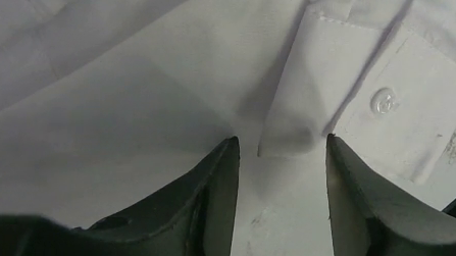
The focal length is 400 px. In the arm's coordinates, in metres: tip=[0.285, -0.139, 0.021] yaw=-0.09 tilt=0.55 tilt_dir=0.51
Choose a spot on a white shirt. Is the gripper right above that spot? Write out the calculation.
White shirt: at (158, 33)
Where the gripper would land: (264, 124)
Gap right in the picture ≈ -0.034 m
Gap up in the picture ≈ 0.048 m
Picture right, in the arm's axes = (cos(yaw), sin(yaw)) = (cos(-0.09), sin(-0.09)) = (0.996, -0.090)
Picture up, in the arm's axes = (-sin(yaw), cos(yaw)) = (0.090, 0.996)
Move = gap right × picture right + gap up × picture up = -0.034 × (0.996, -0.090) + 0.048 × (0.090, 0.996) = (-0.030, 0.051) m
New position = tip + move = (0.285, -0.139) + (-0.030, 0.051) = (0.255, -0.088) m
Length of the move = √((-0.030)² + 0.051²) = 0.059 m
Lined up (within 0.02 m)? 0.059 ≥ 0.02, so no
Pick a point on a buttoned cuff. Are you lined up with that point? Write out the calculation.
Buttoned cuff: at (402, 104)
Where the gripper would land: (264, 124)
Gap right in the picture ≈ 0.069 m
Gap up in the picture ≈ -0.010 m, ignoring height (the point only appears above the landing spot because of the viewpoint)
Picture right, in the arm's axes = (cos(yaw), sin(yaw)) = (cos(-0.09), sin(-0.09)) = (0.996, -0.090)
Picture up, in the arm's axes = (-sin(yaw), cos(yaw)) = (0.090, 0.996)
Move = gap right × picture right + gap up × picture up = 0.069 × (0.996, -0.090) + (-0.010) × (0.090, 0.996) = (0.068, -0.016) m
New position = tip + move = (0.285, -0.139) + (0.068, -0.016) = (0.353, -0.155) m
Length of the move = √(0.068² + (-0.016)²) = 0.070 m
Lined up (within 0.02 m)? 0.070 ≥ 0.02, so no
